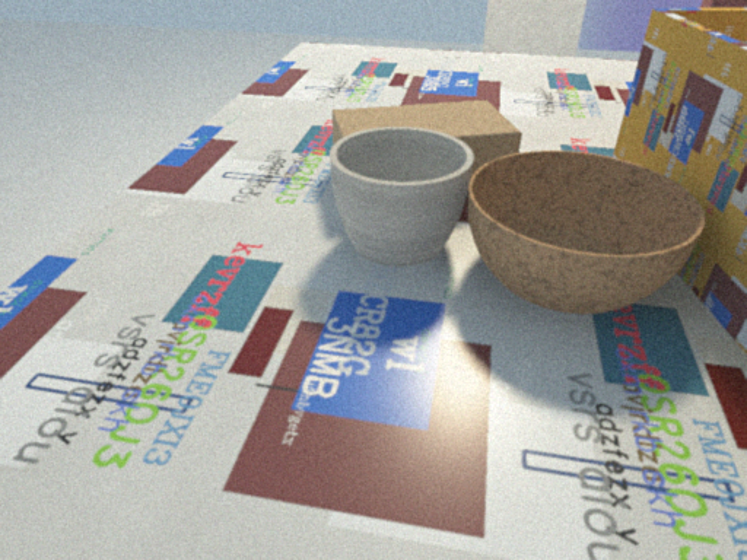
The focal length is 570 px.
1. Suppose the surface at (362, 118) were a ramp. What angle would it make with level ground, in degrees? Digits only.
0
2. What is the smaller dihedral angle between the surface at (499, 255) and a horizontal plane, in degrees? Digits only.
78
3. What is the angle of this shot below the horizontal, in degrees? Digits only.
36
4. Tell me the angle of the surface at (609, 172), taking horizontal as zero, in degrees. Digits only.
86
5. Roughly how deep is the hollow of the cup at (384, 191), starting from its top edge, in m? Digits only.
0.05
